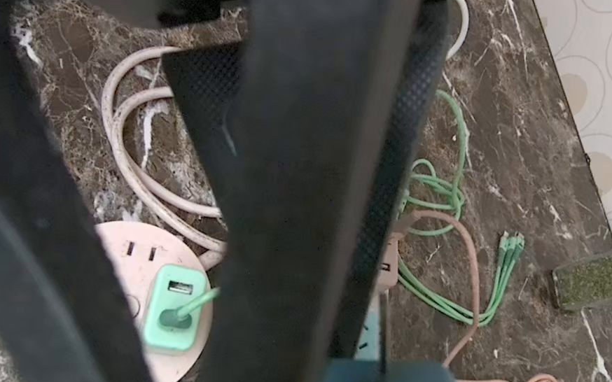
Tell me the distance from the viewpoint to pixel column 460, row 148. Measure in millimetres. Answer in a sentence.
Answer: The distance between the lens and pixel column 460, row 148 is 486 millimetres.
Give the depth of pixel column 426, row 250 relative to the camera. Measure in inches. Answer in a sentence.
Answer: The camera is separated from pixel column 426, row 250 by 16.6 inches.
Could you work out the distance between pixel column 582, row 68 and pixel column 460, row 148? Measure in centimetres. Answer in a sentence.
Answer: The direct distance between pixel column 582, row 68 and pixel column 460, row 148 works out to 28.3 centimetres.
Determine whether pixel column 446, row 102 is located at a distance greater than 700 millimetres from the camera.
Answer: no
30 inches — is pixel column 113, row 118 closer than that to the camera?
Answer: yes
